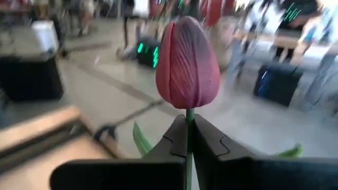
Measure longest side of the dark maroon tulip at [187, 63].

48 millimetres

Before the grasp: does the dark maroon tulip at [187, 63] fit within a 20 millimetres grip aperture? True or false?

False

